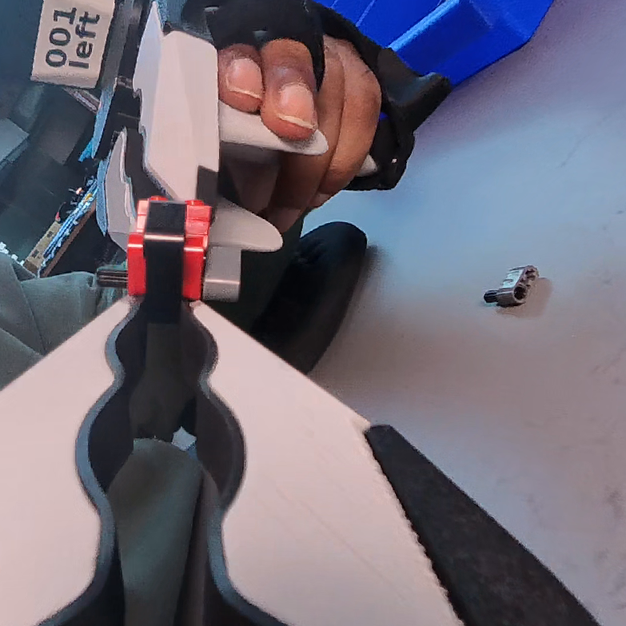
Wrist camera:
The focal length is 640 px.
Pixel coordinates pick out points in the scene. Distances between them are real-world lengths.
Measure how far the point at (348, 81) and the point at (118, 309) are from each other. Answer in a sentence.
The estimated distance from the point at (118, 309) to the point at (348, 81) is 0.169 metres.

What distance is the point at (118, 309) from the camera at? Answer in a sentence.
Measured from the camera, the point at (118, 309) is 0.120 metres away.

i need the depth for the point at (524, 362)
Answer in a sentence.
The estimated depth of the point at (524, 362) from the camera is 0.239 metres.

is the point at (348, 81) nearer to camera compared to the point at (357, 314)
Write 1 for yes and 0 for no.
1

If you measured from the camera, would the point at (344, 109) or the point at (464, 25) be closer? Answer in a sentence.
For the point at (344, 109) versus the point at (464, 25), closer to the camera is the point at (344, 109).

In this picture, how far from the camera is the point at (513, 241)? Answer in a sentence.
Measured from the camera, the point at (513, 241) is 0.293 metres away.

